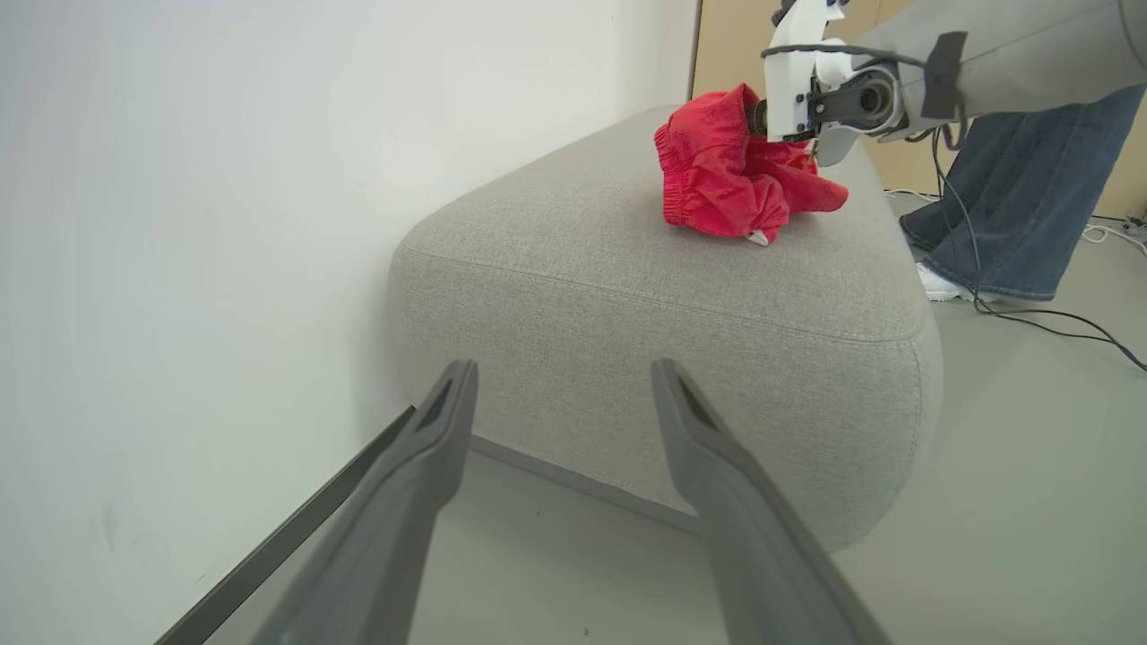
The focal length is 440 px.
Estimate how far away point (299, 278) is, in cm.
45.7
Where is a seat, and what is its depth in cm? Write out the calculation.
Pixel: (627, 296)
Endpoints: (394, 254), (942, 369)
Size in the image = sqrt((942 - 394)**2 + (369 - 254)**2) = 560 px
True size ~ 52.2 cm
Depth = focal length * true size / size in the image = 440 * 52.2 / 560 = 41.0 cm
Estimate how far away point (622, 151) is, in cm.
65.6
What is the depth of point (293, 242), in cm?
44.1
